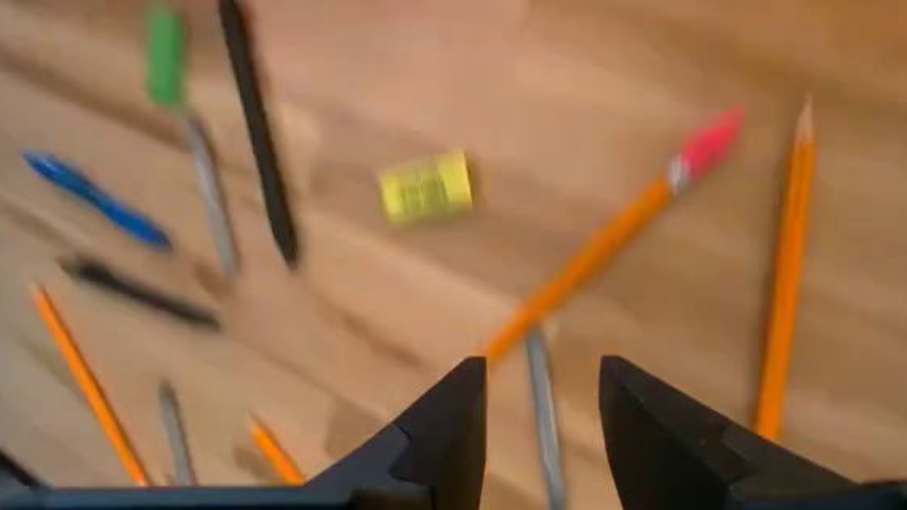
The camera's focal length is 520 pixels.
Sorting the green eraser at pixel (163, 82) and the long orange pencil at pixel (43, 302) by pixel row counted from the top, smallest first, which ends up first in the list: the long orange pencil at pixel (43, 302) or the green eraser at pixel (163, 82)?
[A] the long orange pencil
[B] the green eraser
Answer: [B] the green eraser
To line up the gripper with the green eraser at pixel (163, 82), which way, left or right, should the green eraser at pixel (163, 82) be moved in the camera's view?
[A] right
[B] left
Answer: [A] right
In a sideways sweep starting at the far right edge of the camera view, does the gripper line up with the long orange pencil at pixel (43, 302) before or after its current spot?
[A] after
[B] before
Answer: [A] after
